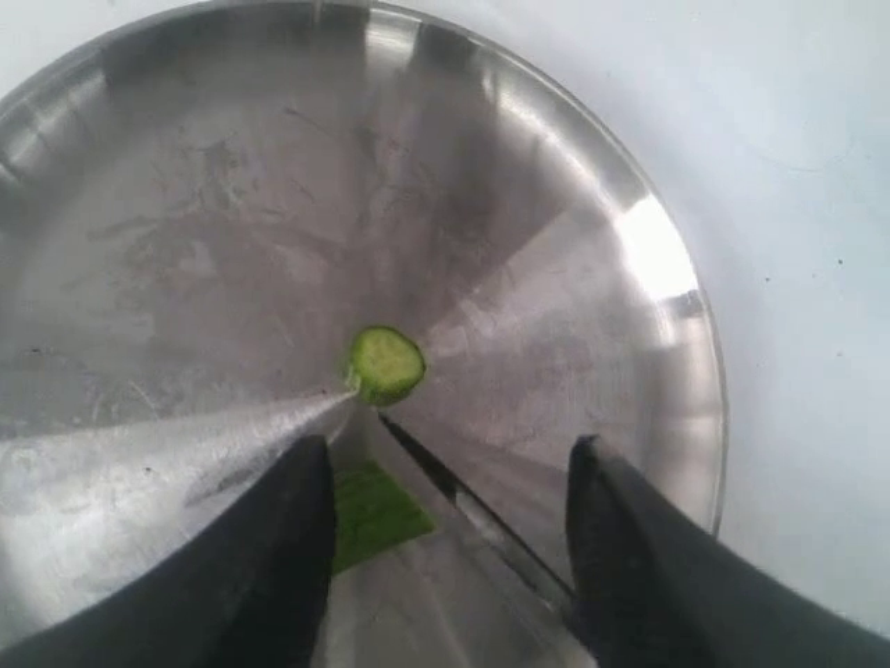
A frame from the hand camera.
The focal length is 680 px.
the plate at pixel <167, 210> sideways distance from gripper (cm; count left as positive):
8.7
the vegetable at pixel <385, 363> sideways distance from gripper (cm; count left as positive):
1.9
the vegetable at pixel <385, 363> forward separation from the gripper tips along the gripper's pointing direction (cm):
8.7
